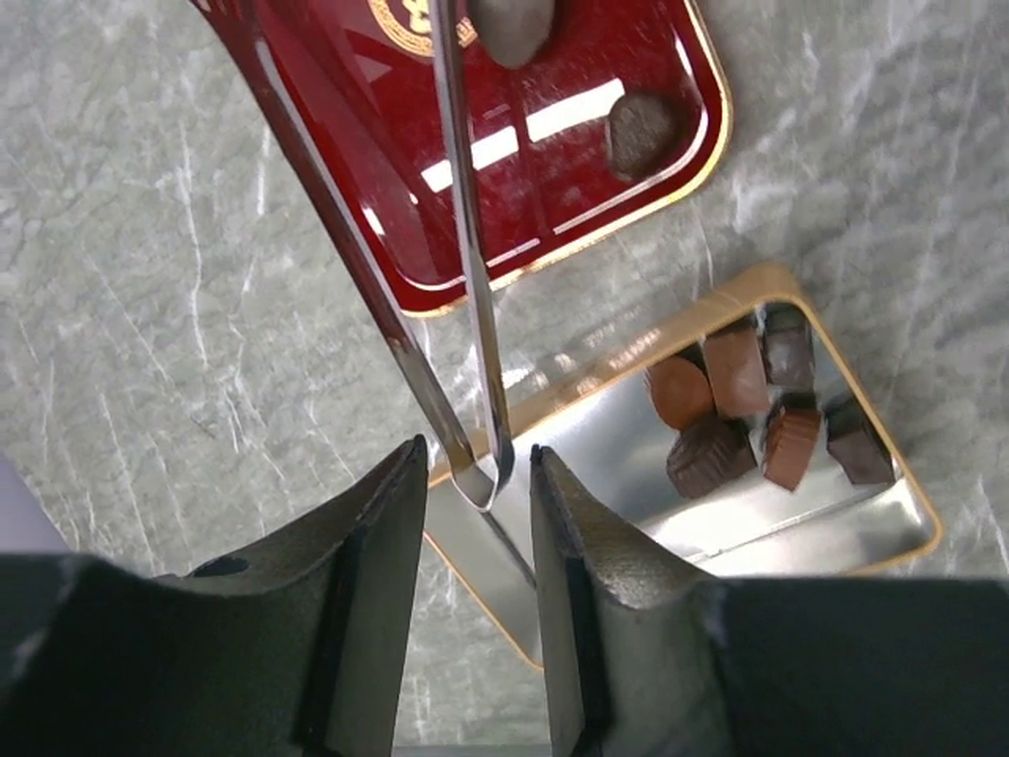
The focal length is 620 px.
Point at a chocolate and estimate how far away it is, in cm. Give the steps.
Position in the image: (678, 385)
Endpoints: (654, 406), (704, 376)
Size in pixels = √((704 − 654)² + (406 − 376)²) = 58 px
Physical size ≈ 2.4 cm
Distance = focal length × physical size / size in pixels = 620 × 2.4 / 58 = 25.7 cm
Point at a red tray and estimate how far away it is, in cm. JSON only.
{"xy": [344, 63], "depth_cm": 26.4}
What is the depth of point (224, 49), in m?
0.279
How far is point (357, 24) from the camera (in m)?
0.256
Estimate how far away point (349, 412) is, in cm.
33.9
